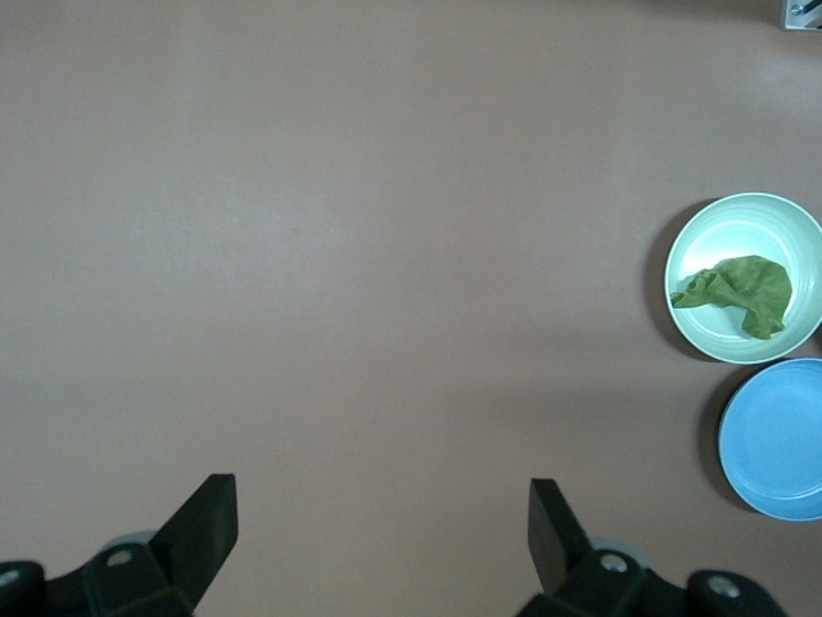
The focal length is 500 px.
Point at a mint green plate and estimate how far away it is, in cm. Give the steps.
Position in the image: (746, 224)
Edges: (743, 194), (743, 363)
Apparent span = 363 - 194 = 169 px
True span ~ 19.9 cm
Depth = focal length * true span / apparent span = 500 * 19.9 / 169 = 58.9 cm
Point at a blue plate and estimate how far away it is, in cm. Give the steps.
Position in the image: (772, 420)
Edges: (770, 366), (770, 514)
Apparent span = 514 - 366 = 148 px
True span ~ 18.1 cm
Depth = focal length * true span / apparent span = 500 * 18.1 / 148 = 61.1 cm
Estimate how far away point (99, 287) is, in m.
0.588
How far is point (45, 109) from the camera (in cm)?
57.5
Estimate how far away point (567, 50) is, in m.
0.581
